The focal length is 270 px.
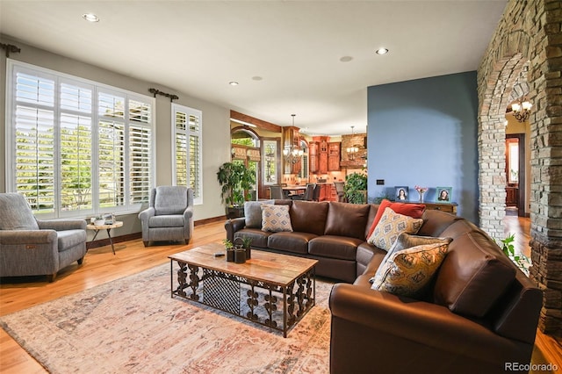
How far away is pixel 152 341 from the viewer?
6.52 feet

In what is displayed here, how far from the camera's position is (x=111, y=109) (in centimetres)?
480

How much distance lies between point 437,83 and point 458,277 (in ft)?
15.9

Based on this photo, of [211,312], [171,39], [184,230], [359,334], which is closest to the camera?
[359,334]

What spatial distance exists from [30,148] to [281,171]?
6.97 meters

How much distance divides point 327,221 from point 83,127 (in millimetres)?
4229

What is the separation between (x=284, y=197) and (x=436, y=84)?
16.6 ft

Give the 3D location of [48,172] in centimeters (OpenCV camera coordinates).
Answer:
(-347, -22, 398)

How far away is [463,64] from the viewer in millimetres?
4457

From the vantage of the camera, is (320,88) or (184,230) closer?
(184,230)

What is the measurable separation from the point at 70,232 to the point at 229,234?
2054 mm

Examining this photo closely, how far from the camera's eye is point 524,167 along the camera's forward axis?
739 cm

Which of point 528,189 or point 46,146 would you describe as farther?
point 528,189

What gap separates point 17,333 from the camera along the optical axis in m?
2.08

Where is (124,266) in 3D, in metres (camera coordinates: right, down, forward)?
(-2.16, 1.10, 3.67)

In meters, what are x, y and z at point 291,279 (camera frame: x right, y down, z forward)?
(0.08, 0.72, 2.06)

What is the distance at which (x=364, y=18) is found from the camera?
124 inches

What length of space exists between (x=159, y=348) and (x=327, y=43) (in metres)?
3.96

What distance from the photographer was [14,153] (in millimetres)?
3680

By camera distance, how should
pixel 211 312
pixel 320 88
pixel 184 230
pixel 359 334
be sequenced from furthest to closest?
pixel 320 88 > pixel 184 230 > pixel 211 312 > pixel 359 334

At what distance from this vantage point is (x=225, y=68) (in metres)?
4.60

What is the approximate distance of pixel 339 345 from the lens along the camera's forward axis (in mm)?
1454

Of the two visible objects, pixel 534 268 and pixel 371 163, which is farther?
pixel 371 163
